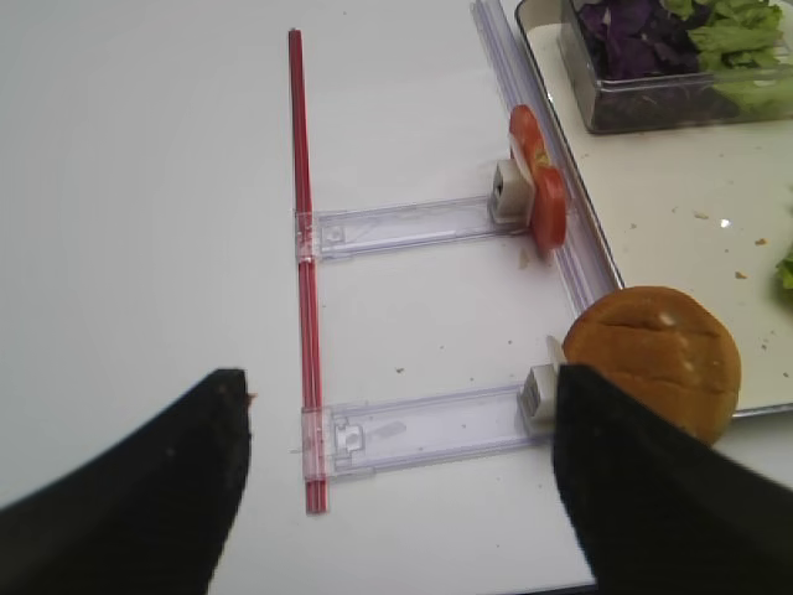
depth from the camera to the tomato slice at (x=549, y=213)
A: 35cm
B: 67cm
A
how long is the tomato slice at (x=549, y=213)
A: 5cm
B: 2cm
A
